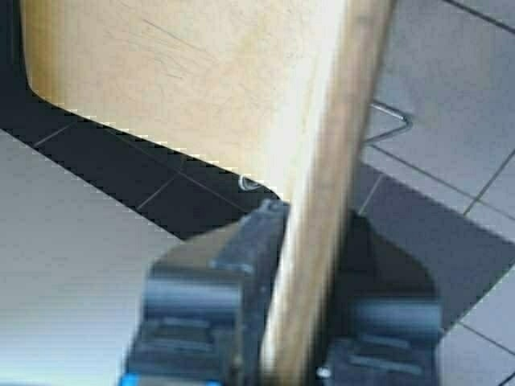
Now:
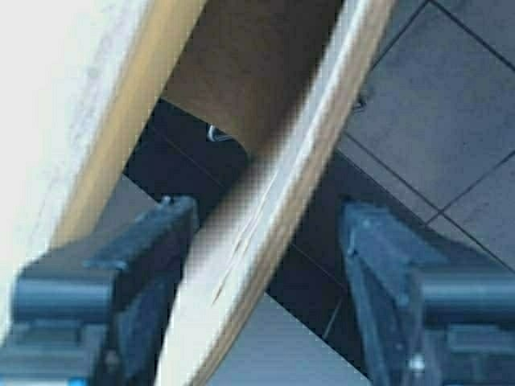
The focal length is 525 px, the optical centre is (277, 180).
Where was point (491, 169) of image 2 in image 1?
out of view
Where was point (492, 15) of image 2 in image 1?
out of view
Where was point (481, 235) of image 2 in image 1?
out of view
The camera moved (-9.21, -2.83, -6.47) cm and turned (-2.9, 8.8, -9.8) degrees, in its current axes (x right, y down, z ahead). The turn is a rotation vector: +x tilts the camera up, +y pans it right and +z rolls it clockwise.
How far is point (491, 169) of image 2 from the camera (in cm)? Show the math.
Match in image 1: out of view, so can't triangulate
Estimated depth ≈ 93.1 cm
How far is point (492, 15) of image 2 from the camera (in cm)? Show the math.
Match in image 1: out of view, so can't triangulate
Estimated depth ≈ 80.7 cm
